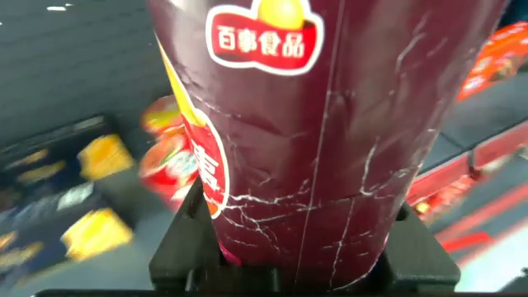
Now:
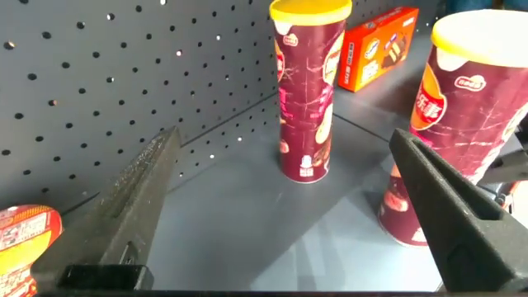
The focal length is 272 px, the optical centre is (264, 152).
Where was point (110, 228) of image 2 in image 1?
on the gripper
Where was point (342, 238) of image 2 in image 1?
hidden
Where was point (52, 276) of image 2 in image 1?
on the gripper
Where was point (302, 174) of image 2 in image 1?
hidden
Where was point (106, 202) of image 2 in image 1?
on the gripper
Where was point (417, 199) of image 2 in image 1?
on the gripper
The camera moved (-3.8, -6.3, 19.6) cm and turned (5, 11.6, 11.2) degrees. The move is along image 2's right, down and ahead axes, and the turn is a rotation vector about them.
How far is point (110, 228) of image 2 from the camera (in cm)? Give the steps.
In image 1: it moves with the camera, so can't triangulate
Depth ≈ 7.3 cm
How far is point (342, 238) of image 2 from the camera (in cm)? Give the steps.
In image 1: hidden, so can't triangulate
Depth ≈ 28.6 cm
